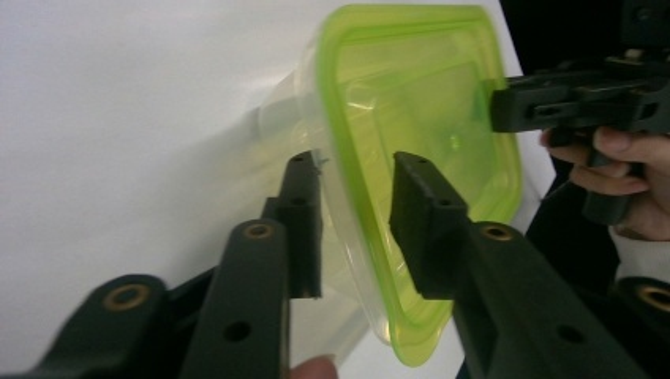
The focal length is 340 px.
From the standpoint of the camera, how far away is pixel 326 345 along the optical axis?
0.481ft

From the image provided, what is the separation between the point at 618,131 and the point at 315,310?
185mm

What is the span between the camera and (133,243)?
10.3 cm

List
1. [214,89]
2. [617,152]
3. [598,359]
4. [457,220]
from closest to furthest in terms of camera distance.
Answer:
[598,359]
[457,220]
[214,89]
[617,152]

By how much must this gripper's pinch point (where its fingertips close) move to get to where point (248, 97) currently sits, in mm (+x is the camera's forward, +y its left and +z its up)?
(32, 40, 33)

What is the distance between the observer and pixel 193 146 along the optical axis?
12.0 centimetres

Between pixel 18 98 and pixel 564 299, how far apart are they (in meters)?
0.13

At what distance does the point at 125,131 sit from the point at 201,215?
3.5 centimetres

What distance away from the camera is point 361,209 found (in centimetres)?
9.6

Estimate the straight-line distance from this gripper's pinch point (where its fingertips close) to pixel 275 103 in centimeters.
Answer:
5.6

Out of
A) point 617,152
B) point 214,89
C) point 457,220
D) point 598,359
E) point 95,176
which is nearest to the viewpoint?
point 598,359

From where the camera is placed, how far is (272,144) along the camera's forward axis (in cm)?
14.2

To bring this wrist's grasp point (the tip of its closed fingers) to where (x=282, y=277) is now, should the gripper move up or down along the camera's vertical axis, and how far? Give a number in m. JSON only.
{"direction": "down", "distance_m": 0.020}

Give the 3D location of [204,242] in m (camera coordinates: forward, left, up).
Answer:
(0.118, 0.045, -0.018)

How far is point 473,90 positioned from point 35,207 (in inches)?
7.47

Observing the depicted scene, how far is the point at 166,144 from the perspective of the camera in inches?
4.50

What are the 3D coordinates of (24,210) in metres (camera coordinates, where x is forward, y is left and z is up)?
(0.087, 0.080, -0.005)

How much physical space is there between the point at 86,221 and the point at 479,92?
0.609 ft

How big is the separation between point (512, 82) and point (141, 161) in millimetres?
196

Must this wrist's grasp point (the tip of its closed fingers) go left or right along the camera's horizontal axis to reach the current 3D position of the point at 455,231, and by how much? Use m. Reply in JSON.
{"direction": "right", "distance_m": 0.023}

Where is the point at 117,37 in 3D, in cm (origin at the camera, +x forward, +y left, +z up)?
(10.9, 6.9, 4.9)

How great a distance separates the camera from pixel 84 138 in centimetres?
9.8

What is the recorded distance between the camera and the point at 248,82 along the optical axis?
0.461 feet

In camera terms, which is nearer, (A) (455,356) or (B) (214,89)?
(B) (214,89)

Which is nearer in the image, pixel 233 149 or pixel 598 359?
pixel 598 359

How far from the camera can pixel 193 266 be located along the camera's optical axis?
0.374ft

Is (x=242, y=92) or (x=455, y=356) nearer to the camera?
(x=242, y=92)
